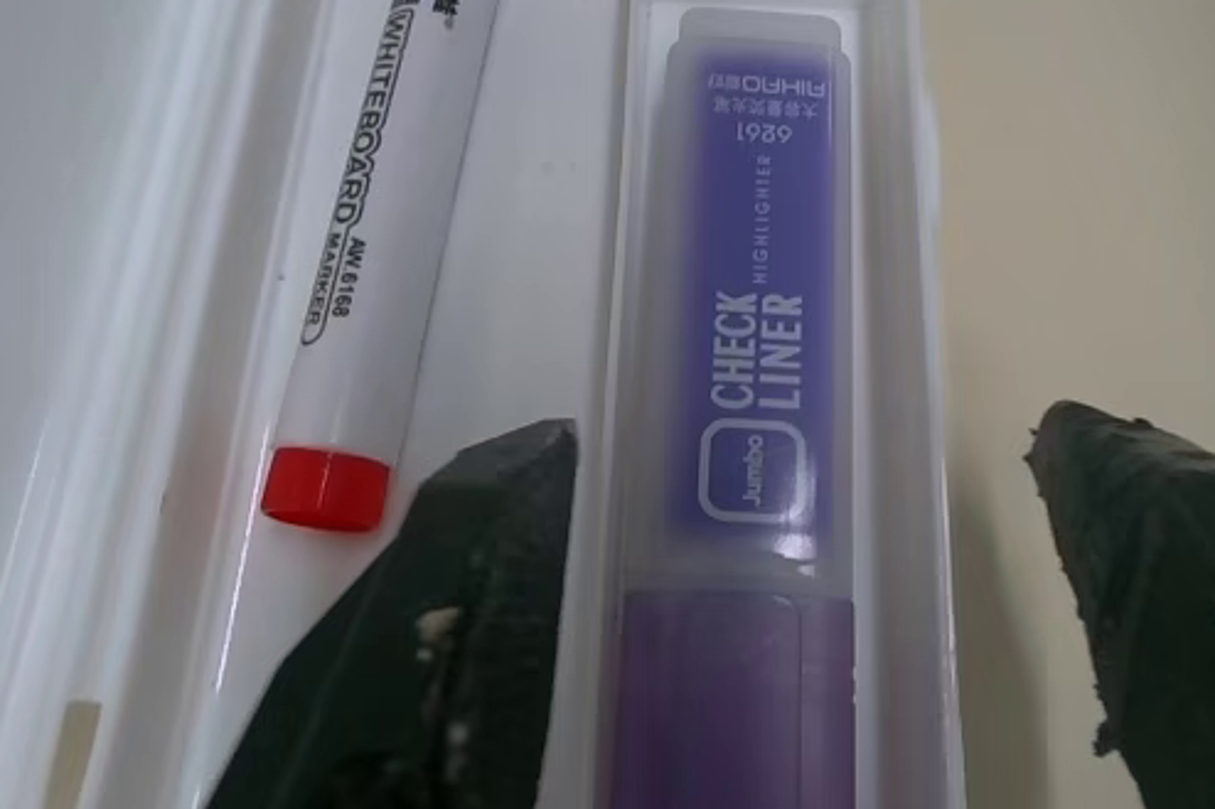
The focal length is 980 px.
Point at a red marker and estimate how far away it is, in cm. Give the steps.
Pixel: (365, 328)
Edges: (355, 132), (460, 158)
Apparent size = √((460 − 355)² + (158 − 132)²) = 108 px
Actual size ≈ 1.3 cm
Distance from the camera = focal length × actual size / apparent size = 980 × 1.3 / 108 = 11.8 cm
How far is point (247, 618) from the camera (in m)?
0.111
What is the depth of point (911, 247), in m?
0.129
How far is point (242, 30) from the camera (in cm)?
12.6
